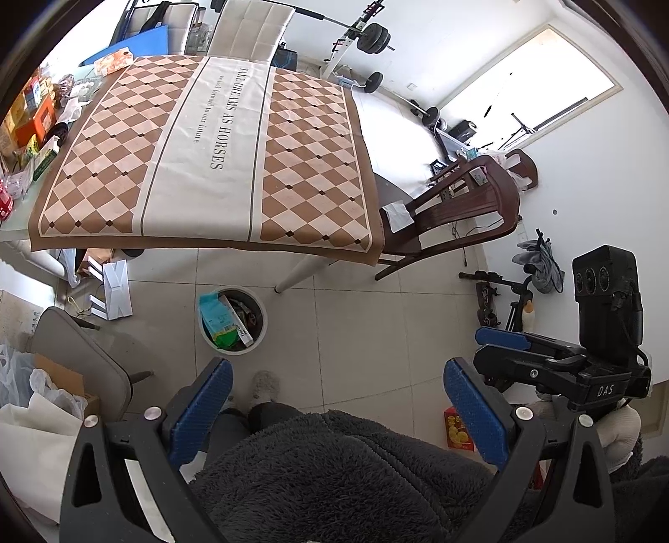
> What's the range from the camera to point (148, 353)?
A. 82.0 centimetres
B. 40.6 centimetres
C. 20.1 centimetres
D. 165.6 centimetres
A.
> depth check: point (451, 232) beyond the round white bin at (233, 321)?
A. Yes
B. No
A.
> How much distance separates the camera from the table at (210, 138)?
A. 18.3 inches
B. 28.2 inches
A.
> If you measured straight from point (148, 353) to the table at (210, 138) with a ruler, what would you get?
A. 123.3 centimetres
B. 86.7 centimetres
B.
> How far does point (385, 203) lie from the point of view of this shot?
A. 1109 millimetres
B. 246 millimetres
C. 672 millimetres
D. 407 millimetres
A.
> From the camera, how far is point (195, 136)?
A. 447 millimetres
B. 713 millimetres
A.
